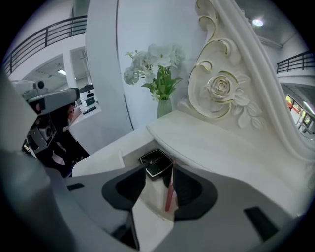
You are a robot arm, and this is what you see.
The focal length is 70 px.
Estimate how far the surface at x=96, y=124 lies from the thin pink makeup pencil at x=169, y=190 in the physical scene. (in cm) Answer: around 76.2 cm
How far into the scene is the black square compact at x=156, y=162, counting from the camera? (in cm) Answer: around 16.6 cm
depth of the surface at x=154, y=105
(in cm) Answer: around 39.2 cm
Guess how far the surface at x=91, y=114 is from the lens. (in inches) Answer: around 20.8 in
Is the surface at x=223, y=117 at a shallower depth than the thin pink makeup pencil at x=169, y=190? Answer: no
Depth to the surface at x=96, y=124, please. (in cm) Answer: around 57.5 cm
